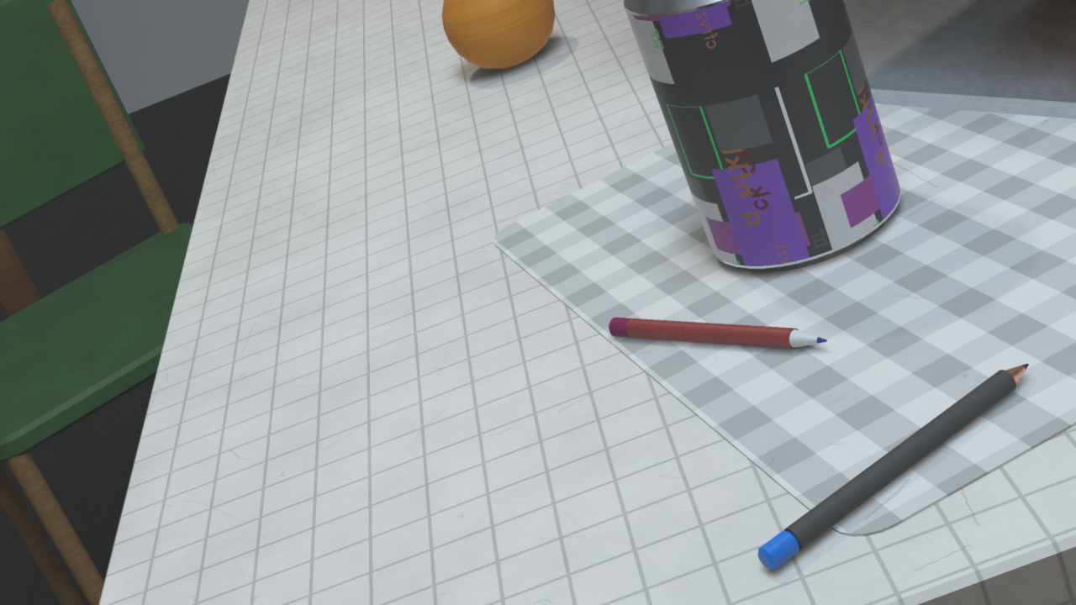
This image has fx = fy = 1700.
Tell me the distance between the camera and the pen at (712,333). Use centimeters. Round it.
about 59 centimetres
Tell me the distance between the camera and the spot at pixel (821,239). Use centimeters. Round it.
about 61 centimetres
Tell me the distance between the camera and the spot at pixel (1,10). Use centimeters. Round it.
about 227 centimetres
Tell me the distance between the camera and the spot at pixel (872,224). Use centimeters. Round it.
about 61 centimetres
